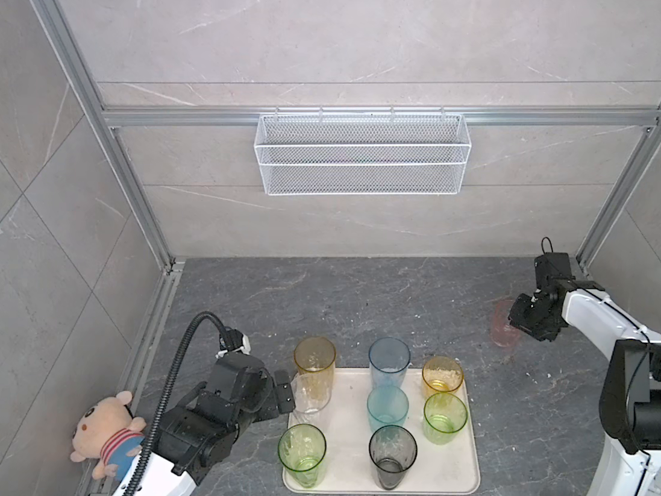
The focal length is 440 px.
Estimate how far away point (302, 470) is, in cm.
72.0
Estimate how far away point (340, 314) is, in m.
1.112
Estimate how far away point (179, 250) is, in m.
1.248
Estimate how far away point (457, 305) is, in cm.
113.0
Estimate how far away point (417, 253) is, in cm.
126.5
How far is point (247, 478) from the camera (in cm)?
85.6
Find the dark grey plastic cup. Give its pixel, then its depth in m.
(393, 450), 0.719 m
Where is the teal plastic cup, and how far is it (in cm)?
(386, 404), 91.7 cm
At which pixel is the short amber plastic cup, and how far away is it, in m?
(441, 375), 0.971 m
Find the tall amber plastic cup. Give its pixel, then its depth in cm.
(314, 371), 85.2 cm
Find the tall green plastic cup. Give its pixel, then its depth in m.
(302, 455), 0.851 m
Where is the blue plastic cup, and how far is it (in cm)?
(390, 356), 90.5 cm
